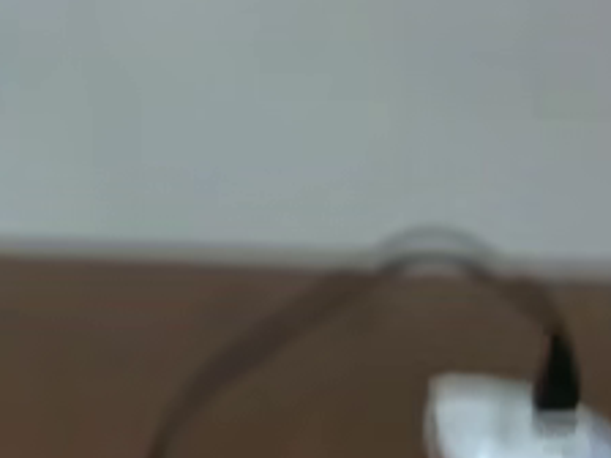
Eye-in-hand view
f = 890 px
In terms of distance to the camera, between the spot at pixel (x=115, y=284) and the spot at pixel (x=227, y=374) the larger belongs to the spot at pixel (x=115, y=284).
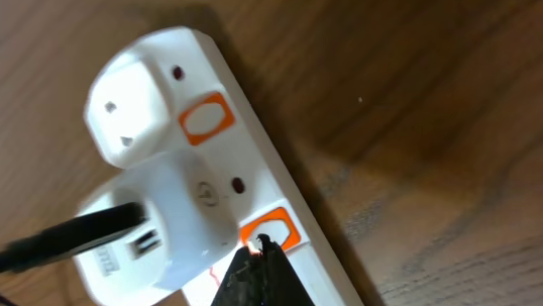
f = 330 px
In terms of distance to the camera, between the spot at pixel (x=1, y=302) and the spot at pixel (x=401, y=189) the larger belongs to the spot at pixel (x=1, y=302).
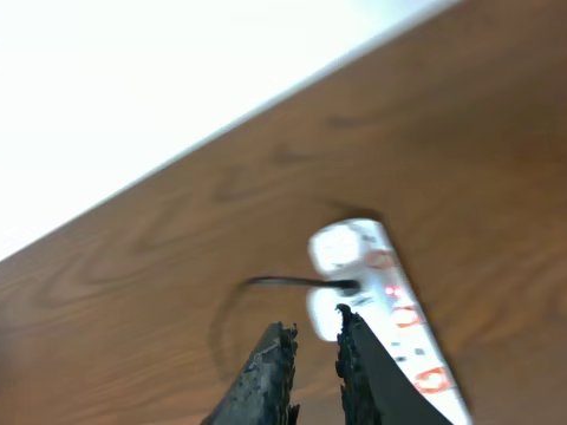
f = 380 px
In terms of distance to the camera, between the spot at pixel (x=463, y=370) and the spot at pixel (x=352, y=56) the larger belongs to the spot at pixel (x=352, y=56).
